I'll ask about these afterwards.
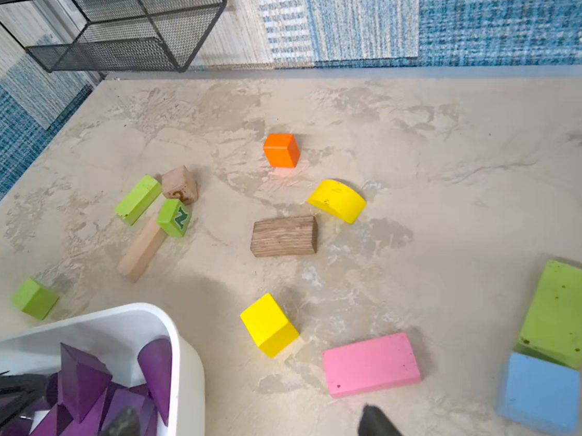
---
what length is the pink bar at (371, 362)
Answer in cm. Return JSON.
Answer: {"estimate_cm": 6.2}
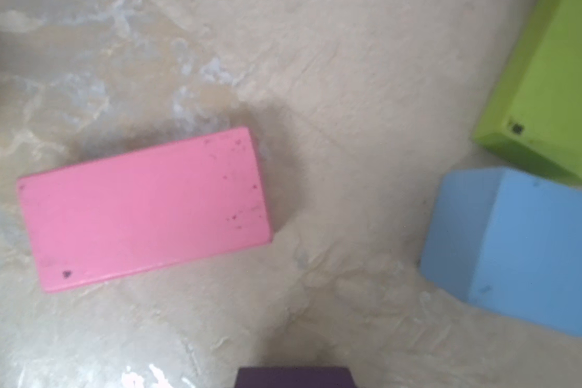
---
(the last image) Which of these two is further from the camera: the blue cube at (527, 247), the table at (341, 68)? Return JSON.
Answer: {"estimate": "table"}
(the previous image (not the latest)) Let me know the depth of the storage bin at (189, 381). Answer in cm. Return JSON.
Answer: {"estimate_cm": 25.6}
